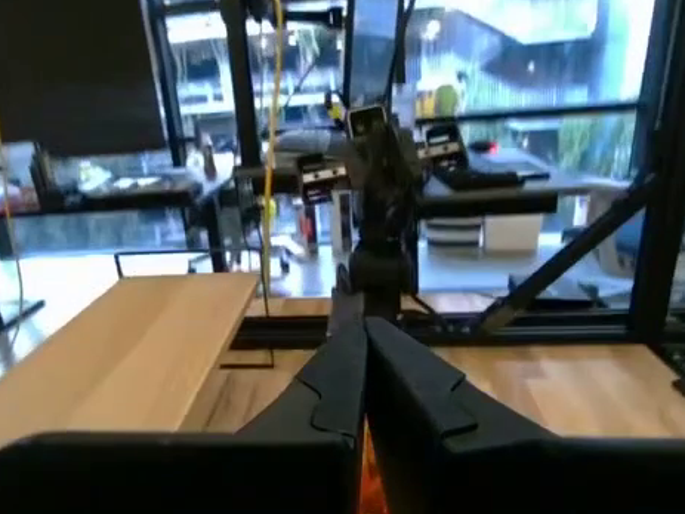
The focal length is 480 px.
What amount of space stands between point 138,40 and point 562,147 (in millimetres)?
2518

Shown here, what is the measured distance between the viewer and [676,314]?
0.742 meters

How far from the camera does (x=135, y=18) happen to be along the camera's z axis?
224.4 centimetres

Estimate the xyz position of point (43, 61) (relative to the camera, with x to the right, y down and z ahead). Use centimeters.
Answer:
(-147.0, -96.2, 224.0)

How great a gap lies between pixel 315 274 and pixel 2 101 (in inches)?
75.57

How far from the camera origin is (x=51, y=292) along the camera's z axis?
2923 mm

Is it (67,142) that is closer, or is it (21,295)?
(67,142)

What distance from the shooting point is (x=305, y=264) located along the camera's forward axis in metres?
3.164

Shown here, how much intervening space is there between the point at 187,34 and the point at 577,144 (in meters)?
2.399

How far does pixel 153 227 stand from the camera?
11.013ft

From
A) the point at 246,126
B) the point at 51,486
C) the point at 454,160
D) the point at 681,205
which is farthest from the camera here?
the point at 246,126

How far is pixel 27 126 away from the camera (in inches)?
91.76

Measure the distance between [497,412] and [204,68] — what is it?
2888 millimetres

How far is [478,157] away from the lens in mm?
1329

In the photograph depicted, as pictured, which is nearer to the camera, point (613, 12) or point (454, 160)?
point (454, 160)

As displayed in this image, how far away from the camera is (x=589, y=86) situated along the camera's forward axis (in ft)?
9.677

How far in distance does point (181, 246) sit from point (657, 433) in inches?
130.10

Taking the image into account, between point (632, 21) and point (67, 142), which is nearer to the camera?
point (67, 142)

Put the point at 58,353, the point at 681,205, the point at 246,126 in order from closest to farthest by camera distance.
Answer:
the point at 58,353
the point at 681,205
the point at 246,126

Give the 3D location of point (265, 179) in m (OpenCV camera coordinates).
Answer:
(-0.173, -0.171, 1.056)

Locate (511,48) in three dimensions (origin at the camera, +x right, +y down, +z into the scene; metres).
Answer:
(0.982, -1.223, 2.877)

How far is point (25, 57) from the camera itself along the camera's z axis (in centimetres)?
222.3

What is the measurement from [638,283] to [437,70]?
2.526 m
